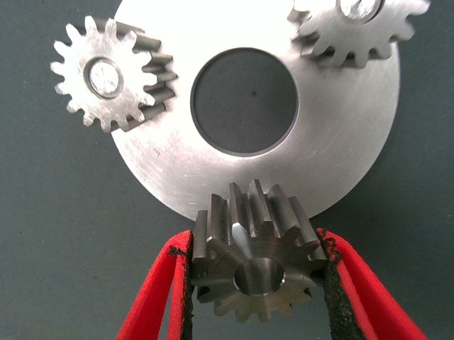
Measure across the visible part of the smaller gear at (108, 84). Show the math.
Actual span ≈ 4.0 cm
Edge pixels: (96, 119), (130, 26)
Span in pixels = √((130 - 96)² + (119 - 26)²) = 99 px
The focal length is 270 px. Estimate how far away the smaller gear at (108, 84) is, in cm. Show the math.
Depth = focal length · actual span / span in pixels = 270 · 4.0 / 99 = 10.9 cm
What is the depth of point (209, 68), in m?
0.135
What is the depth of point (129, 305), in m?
0.196
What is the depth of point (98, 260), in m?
0.184
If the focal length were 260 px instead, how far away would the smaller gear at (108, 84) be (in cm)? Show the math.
Depth = focal length · actual span / span in pixels = 260 · 4.0 / 99 = 10.5 cm
